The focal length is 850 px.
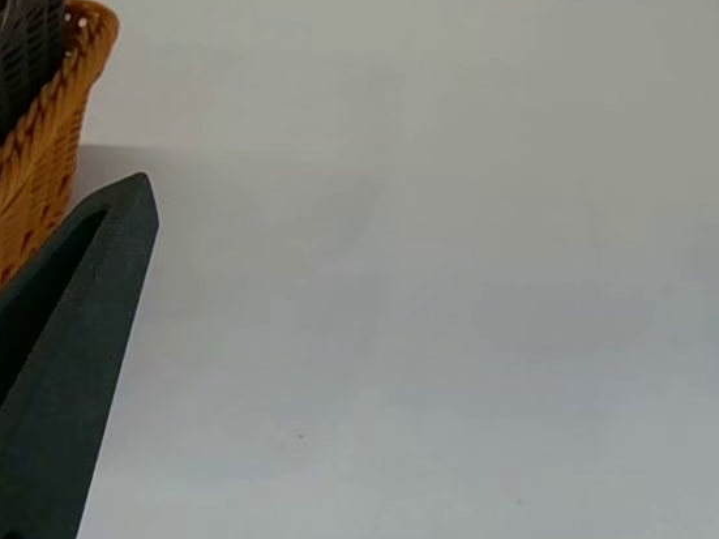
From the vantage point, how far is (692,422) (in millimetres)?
359

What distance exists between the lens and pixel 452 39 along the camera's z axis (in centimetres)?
60.4

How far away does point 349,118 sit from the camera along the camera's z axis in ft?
1.718

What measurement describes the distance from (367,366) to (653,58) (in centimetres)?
36.0

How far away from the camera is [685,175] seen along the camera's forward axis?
49.4cm

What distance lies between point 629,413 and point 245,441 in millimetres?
162

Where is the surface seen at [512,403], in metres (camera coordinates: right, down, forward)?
(0.065, 0.057, 0.363)

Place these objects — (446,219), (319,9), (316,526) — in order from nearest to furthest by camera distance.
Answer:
(316,526)
(446,219)
(319,9)

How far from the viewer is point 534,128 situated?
1.715 feet

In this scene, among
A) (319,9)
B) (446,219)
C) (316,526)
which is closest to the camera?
(316,526)

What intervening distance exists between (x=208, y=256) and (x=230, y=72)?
0.185 meters

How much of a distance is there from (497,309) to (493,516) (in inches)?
4.45

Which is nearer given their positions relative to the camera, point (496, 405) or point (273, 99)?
point (496, 405)

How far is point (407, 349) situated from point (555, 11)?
14.79 inches

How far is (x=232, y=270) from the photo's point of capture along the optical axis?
0.420 m

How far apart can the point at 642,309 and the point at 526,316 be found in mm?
58

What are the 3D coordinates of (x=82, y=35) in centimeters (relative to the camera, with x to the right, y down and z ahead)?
(-14.3, -12.1, 42.4)

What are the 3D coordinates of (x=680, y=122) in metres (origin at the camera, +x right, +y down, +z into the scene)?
(0.204, -0.094, 0.537)

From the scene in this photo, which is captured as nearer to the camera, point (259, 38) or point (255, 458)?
point (255, 458)

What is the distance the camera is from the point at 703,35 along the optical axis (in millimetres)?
633

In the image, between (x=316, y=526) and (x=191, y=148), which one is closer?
(x=316, y=526)

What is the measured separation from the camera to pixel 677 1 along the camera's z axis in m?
0.677

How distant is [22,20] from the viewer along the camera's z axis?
363 millimetres
